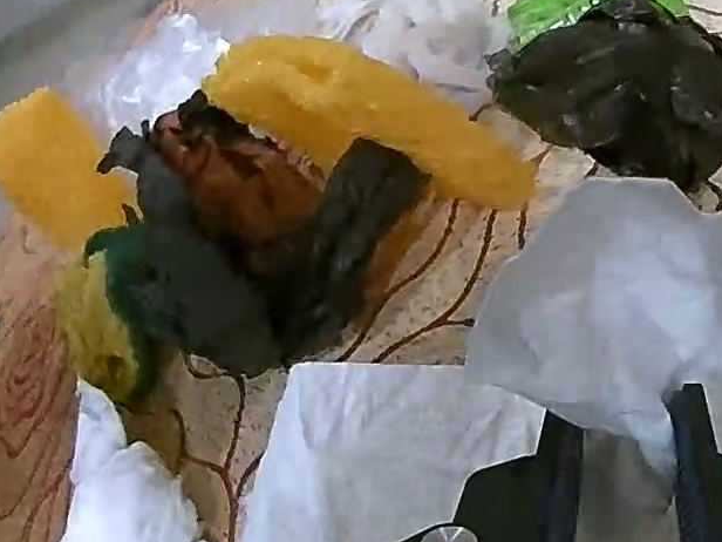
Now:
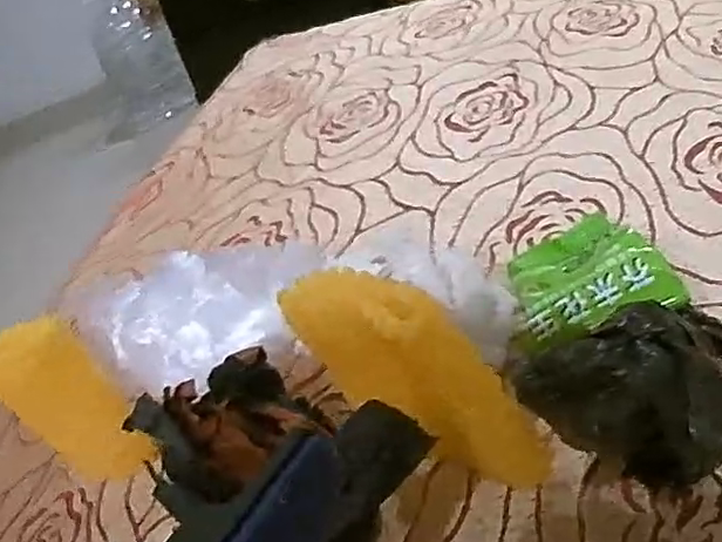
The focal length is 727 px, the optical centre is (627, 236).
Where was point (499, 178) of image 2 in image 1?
out of view
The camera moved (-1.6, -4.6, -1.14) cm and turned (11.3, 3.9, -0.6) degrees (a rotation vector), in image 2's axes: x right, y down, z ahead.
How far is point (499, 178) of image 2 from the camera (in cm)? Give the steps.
Same point in image 1: out of view, so can't triangulate
Depth by eye ≈ 35.5 cm
